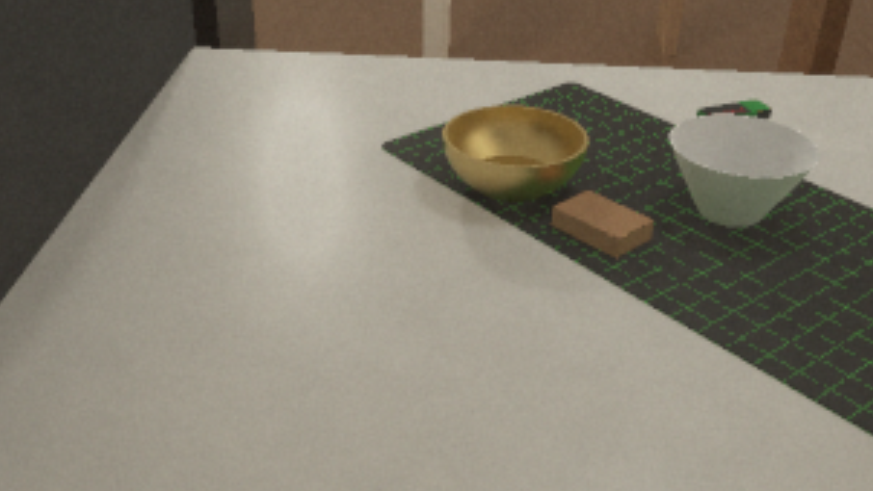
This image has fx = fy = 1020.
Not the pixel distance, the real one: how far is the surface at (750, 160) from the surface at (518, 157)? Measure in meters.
0.216 meters.
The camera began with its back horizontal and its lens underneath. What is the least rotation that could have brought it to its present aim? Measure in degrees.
59°.
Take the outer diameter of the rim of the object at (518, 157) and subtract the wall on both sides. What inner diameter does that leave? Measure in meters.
0.127 meters.
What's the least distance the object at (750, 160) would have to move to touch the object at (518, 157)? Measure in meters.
0.073 meters.
